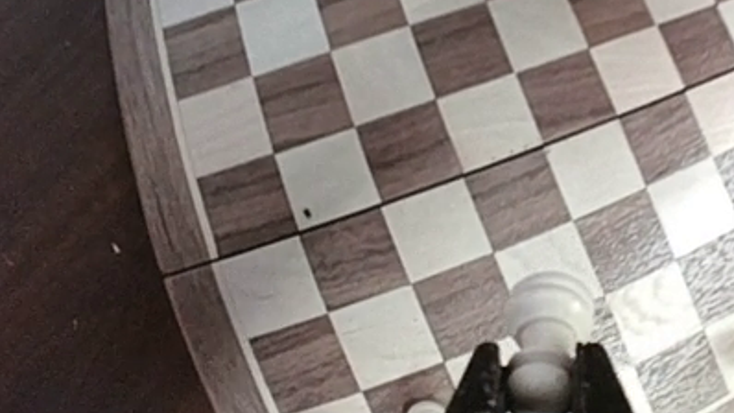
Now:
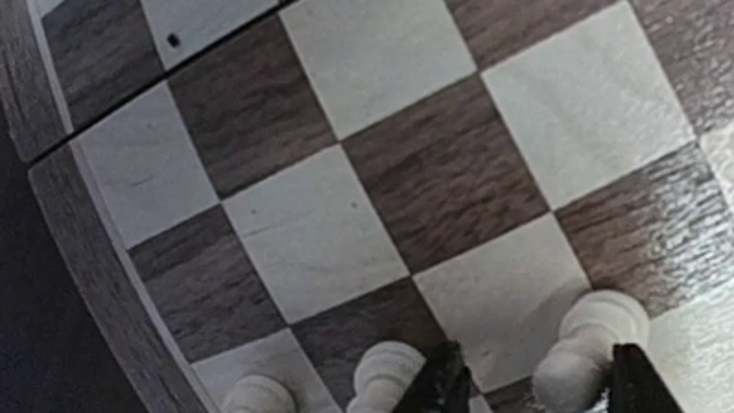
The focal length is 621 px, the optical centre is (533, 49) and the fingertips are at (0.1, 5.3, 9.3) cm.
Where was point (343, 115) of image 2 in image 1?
[415, 269]
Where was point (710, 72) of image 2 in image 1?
[613, 261]
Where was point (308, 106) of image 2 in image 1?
[394, 262]
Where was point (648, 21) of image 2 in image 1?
[583, 233]
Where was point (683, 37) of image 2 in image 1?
[600, 242]
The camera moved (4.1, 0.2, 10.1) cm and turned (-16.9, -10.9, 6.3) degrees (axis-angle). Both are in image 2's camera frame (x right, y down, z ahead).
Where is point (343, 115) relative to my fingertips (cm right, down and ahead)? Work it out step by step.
Match in image 1: (415, 269)
Lens distortion: small
Without the rotation = (415, 269) rotated by (16.9, 10.9, -6.3) degrees = (552, 80)
Shift in x = 552 − 343 = 209 px
Pixels from centre = 552 − 533 = 19 px
Depth = (focal length × move right − pixels from centre × move ahead) ÷ shift = (621 × 4.1 − 19 × 10.1) ÷ 209 = (2546.1 − 191.9) ÷ 209 = 2354.2 ÷ 209 = 11.3 cm
Right of the camera = (x − centre x) × depth ÷ focal length = (343 − 533) × 11.3 ÷ 621 = -3.5 cm
Down from the camera = (y − centre y) × depth ÷ focal length = (115 − 49) × 11.3 ÷ 621 = 1.2 cm
From the fingertips = (right, down, depth) − fingertips = (-3.5, 1.2, 11.3) − (0.1, 5.3, 9.3) = (-3.6, -4.1, 2.0) cm
Between the fingers? no
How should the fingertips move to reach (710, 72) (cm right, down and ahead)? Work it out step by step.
Match in image 1: (613, 261)
Lens distortion: too large to triangulate
Depth by eye ≈ 11.4 cm
Right of the camera ≈ 3.4 cm
Down from the camera ≈ 0.4 cm
From the fingertips = (right, down, depth) − fingertips = (3.4, 0.4, 11.4) − (0.1, 5.3, 9.3) = (3.3, -4.9, 2.1) cm
Between the fingers? no
